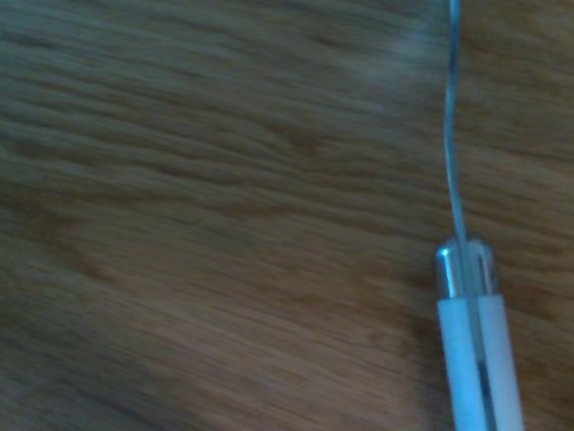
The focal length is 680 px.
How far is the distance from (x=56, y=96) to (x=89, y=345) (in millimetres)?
70

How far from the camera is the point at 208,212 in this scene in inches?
7.23

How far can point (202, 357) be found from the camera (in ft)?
0.572

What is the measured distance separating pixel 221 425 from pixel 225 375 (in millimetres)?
12

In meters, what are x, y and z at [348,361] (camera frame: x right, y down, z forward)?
(0.016, 0.037, 0.171)

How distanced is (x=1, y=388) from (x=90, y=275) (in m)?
0.035

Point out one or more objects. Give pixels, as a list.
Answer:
- fork [481, 386]

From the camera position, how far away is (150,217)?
0.184 metres

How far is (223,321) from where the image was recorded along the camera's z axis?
176 millimetres

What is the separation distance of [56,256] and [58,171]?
24mm

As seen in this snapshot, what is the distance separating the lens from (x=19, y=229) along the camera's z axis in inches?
7.33

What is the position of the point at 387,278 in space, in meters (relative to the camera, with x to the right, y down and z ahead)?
(0.026, 0.016, 0.176)

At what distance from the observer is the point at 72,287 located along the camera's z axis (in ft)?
0.595

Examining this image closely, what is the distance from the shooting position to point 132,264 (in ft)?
0.596

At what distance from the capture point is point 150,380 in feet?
0.570
